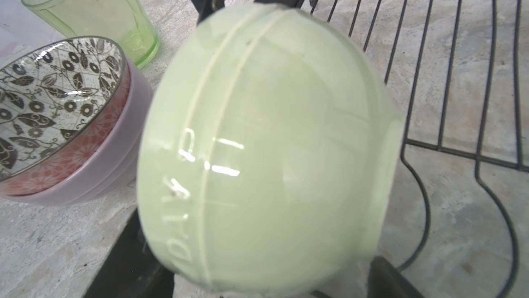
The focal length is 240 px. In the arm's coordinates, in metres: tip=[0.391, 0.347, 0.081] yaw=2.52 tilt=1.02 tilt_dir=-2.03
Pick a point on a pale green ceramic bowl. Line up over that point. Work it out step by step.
Pale green ceramic bowl: at (269, 151)
Going straight down, the gripper lands at: (268, 270)
Error right in the image ~ 0.014 m
Error up in the image ~ 0.022 m
Image right, in the arm's axes = (cos(yaw), sin(yaw)) = (cos(2.52), sin(2.52)) = (-0.813, 0.582)
Image up, in the arm's axes = (-sin(yaw), cos(yaw)) = (-0.582, -0.813)
Move = error right * image right + error up * image up = 0.014 * (-0.813, 0.582) + 0.022 * (-0.582, -0.813) = (-0.024, -0.010) m
Target = tip + move = (0.391, 0.347) + (-0.024, -0.010) = (0.367, 0.337) m
Length of the move = sqrt((-0.024)**2 + (-0.010)**2) = 0.026 m
Lined up to begin with (within 0.02 m)? 0.026 >= 0.02, so no
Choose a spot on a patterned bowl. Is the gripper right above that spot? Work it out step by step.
Patterned bowl: at (26, 128)
Going straight down, the gripper lands at: (268, 270)
Error right in the image ~ -0.195 m
Error up in the image ~ 0.094 m
Image right, in the arm's axes = (cos(yaw), sin(yaw)) = (cos(2.52), sin(2.52)) = (-0.813, 0.582)
Image up, in the arm's axes = (-sin(yaw), cos(yaw)) = (-0.582, -0.813)
Move = error right * image right + error up * image up = -0.195 * (-0.813, 0.582) + 0.094 * (-0.582, -0.813) = (0.104, -0.190) m
Target = tip + move = (0.391, 0.347) + (0.104, -0.190) = (0.495, 0.157) m
Length of the move = sqrt(0.104**2 + (-0.190)**2) = 0.217 m
Lined up (within 0.02 m)? 0.217 >= 0.02, so no
